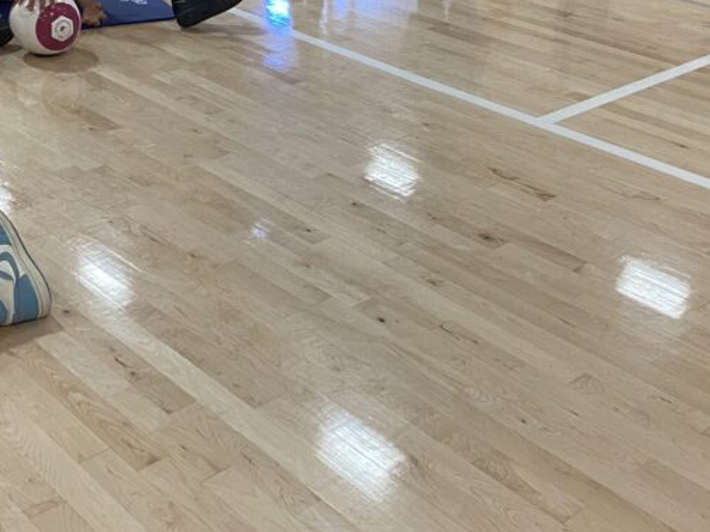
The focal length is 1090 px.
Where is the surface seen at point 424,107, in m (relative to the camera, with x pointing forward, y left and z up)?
(3.48, -0.22, 0.51)

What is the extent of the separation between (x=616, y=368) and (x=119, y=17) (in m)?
2.65

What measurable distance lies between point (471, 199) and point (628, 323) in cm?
65

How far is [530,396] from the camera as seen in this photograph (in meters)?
2.18

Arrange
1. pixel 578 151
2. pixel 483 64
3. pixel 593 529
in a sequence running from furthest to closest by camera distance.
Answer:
pixel 483 64
pixel 578 151
pixel 593 529

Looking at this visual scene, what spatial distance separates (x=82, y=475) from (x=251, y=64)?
84.5 inches

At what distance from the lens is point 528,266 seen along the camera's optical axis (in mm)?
2622

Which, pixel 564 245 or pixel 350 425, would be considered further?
pixel 564 245

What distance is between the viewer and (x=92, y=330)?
2.31 meters

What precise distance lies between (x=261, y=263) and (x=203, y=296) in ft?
0.64

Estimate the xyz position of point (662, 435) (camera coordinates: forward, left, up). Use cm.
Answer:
(209, -57, -31)

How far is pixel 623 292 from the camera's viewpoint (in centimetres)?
254

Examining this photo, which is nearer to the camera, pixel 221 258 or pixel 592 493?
pixel 592 493

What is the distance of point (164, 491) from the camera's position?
6.20 ft

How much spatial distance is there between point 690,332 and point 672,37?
85.7 inches

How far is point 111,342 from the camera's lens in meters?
2.27

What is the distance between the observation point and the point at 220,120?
332cm

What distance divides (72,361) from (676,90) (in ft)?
7.82

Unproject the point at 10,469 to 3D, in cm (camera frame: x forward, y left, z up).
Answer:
(192, 60, -35)

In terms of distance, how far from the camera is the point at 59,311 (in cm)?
236

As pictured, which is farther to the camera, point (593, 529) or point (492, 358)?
point (492, 358)

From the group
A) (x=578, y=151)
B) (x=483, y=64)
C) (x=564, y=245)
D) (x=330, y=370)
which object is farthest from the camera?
(x=483, y=64)

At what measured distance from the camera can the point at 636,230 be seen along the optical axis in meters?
2.80
